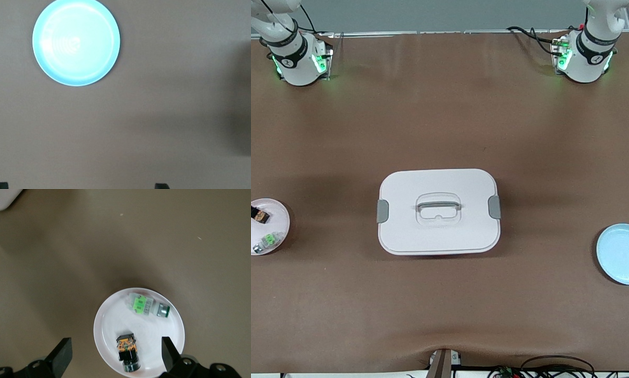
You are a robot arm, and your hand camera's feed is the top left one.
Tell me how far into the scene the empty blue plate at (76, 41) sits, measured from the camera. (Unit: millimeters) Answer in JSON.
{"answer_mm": 527}
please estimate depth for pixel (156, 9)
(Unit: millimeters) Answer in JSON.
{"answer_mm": 535}
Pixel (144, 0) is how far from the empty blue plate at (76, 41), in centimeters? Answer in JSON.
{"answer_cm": 16.6}
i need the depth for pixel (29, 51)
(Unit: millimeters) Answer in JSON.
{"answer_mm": 528}
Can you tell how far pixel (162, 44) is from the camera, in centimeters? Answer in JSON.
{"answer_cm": 54.6}
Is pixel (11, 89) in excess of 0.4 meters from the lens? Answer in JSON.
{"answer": true}
